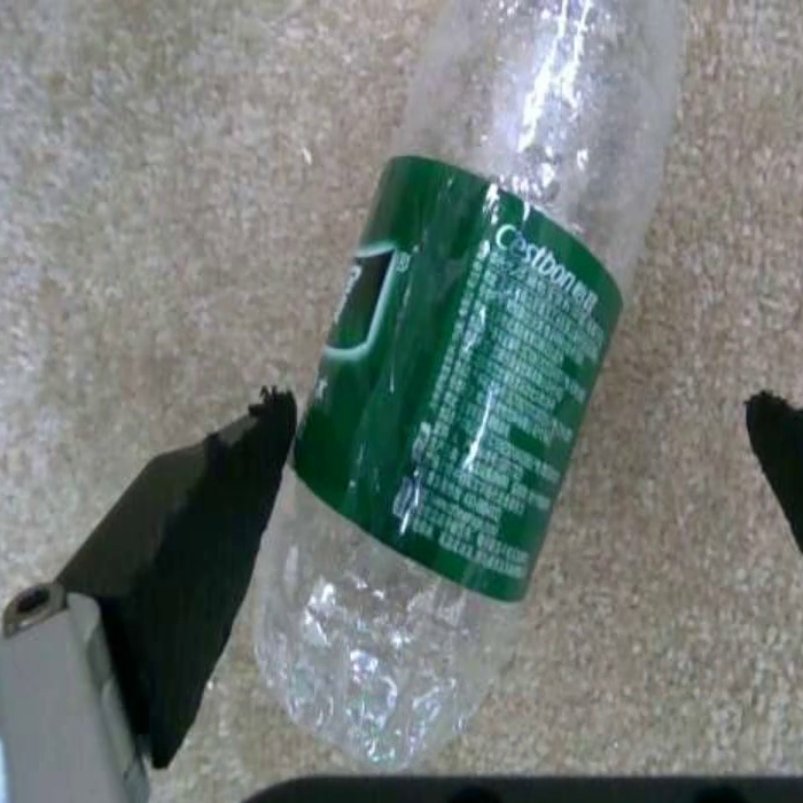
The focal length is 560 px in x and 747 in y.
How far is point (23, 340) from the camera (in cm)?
17.4
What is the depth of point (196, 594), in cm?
8.5
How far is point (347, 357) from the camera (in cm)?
11.1
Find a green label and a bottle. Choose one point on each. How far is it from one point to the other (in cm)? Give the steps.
Green label: at (477, 319), depth ≈ 10.5 cm
Bottle: at (492, 267), depth ≈ 10.5 cm
Gap in the image plane ≈ 0.8 cm
Depth gap = 10.5 − 10.5 = 0.0 cm
Total distance = √(gap in the image plane² + depth gap²) = √(0.8² + 0.0²) = 0.8 cm
